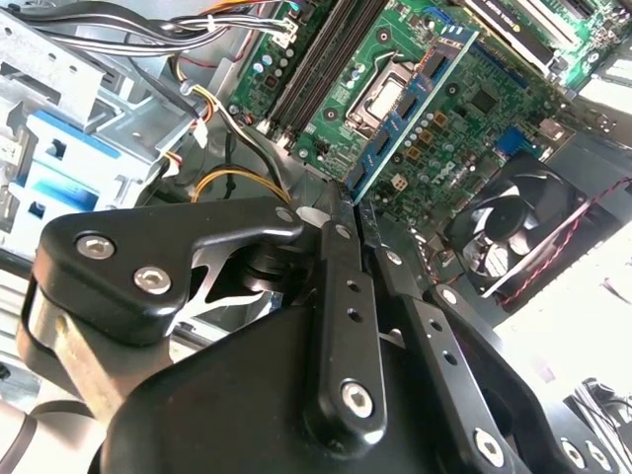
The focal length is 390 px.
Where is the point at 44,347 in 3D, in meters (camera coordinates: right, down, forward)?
(-0.059, 0.025, 0.084)

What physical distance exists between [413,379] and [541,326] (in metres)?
0.224

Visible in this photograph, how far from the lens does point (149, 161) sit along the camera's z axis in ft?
0.714

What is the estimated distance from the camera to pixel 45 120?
0.192 m

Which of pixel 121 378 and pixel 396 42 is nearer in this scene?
pixel 121 378

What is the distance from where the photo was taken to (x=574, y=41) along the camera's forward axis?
308 millimetres

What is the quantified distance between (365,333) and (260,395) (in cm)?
2.6

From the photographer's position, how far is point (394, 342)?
9.2 cm

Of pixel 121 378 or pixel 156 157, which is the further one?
pixel 156 157

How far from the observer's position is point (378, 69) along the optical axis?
324 mm

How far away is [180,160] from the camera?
12.15 inches

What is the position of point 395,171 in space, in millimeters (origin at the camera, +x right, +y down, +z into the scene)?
(76, -59, 370)

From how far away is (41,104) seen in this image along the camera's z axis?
19.5cm

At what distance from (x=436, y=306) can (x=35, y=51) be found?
21.1 cm

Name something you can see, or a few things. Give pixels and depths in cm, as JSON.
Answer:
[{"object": "motherboard", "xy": [473, 110], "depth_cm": 34.1}]

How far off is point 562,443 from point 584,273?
200 millimetres

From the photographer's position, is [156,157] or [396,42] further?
[396,42]

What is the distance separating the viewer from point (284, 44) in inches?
11.52
